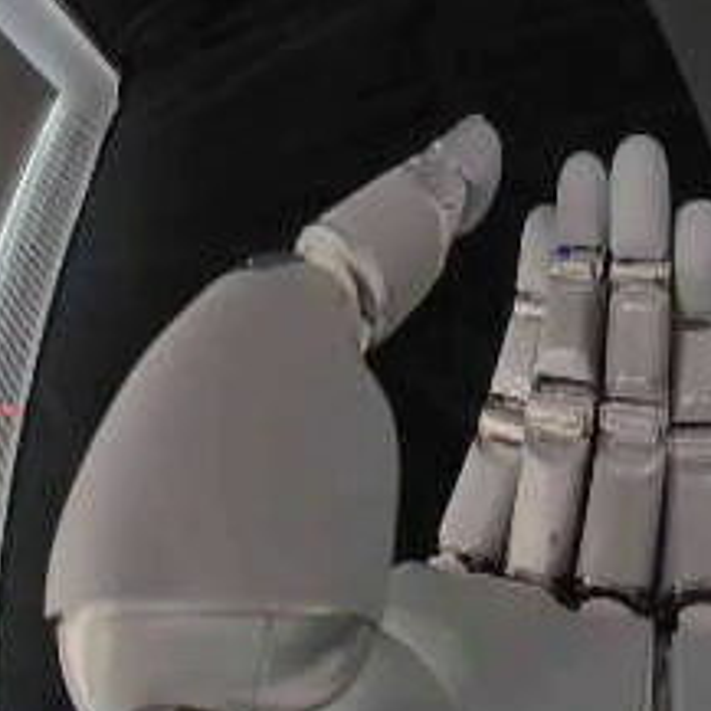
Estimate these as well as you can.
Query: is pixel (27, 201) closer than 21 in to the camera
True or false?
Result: false
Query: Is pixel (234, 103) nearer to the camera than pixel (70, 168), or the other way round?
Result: pixel (234, 103)
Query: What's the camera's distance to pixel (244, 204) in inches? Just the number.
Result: 35.1
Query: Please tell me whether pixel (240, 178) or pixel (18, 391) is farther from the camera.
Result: pixel (18, 391)
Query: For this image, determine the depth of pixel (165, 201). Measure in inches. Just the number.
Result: 41.1
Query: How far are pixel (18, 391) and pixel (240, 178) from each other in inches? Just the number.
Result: 37.1
